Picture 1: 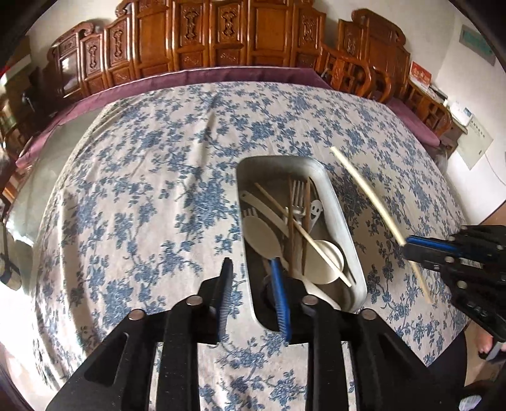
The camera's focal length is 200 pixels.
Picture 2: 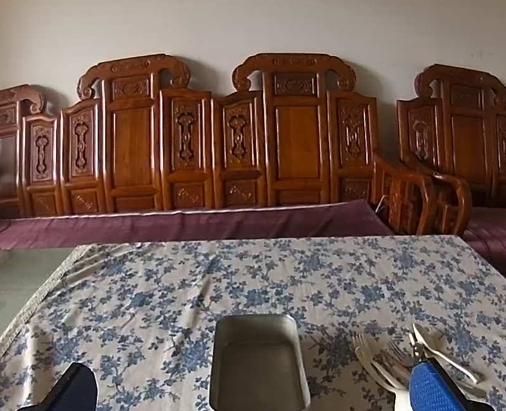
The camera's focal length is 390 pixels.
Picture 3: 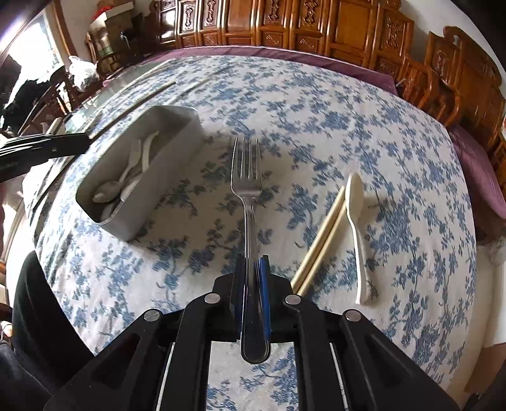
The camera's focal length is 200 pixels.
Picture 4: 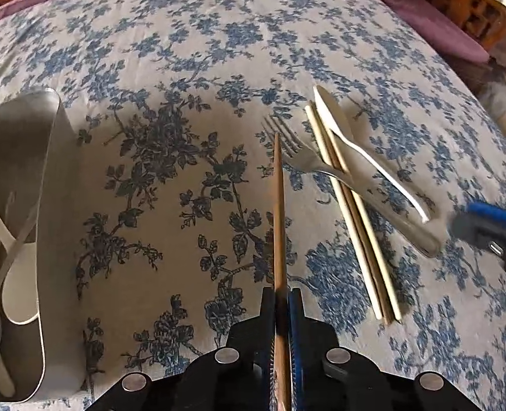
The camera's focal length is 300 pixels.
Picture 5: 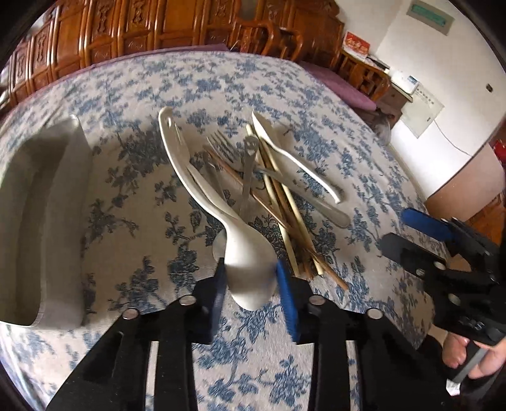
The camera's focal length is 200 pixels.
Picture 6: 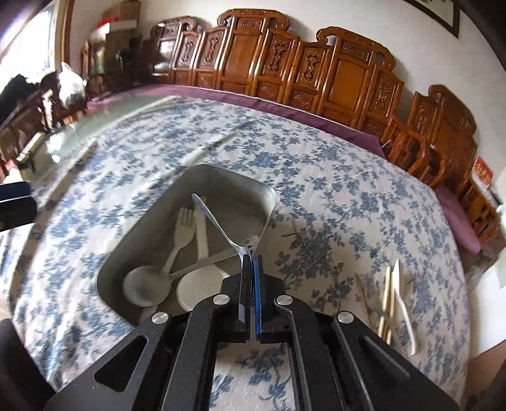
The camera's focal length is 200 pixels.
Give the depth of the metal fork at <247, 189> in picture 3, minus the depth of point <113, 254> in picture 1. -6.7 cm
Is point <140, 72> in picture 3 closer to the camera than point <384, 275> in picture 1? No
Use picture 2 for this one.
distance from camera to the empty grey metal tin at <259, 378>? 51.9 cm
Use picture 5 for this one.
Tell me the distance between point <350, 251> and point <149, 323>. 19.0 cm
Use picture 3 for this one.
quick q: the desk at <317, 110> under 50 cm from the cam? Yes
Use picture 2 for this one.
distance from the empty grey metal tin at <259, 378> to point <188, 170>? 121.8 cm
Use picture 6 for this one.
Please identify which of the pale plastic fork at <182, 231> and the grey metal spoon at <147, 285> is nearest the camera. The grey metal spoon
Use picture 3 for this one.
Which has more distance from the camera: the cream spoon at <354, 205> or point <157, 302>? The cream spoon at <354, 205>
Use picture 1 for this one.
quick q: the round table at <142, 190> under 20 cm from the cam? No
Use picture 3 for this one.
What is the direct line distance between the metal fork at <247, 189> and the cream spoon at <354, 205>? 14.4 cm
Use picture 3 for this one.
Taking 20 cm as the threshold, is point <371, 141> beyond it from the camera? Yes
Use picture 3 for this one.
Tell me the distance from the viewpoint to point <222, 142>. 28.7 cm
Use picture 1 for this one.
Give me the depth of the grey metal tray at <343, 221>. 21.3 cm
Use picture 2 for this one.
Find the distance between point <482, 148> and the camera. 159.6 cm
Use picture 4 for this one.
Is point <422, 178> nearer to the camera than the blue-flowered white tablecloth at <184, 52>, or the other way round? Point <422, 178>
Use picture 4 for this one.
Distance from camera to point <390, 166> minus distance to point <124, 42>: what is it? -5.2 cm
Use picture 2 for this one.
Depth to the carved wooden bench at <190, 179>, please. 163.5 cm
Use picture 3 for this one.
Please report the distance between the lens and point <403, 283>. 17.1 cm
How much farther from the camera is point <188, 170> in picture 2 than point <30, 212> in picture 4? 145.9 cm
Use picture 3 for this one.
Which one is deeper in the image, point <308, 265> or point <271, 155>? Point <271, 155>
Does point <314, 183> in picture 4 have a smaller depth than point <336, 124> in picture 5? Yes
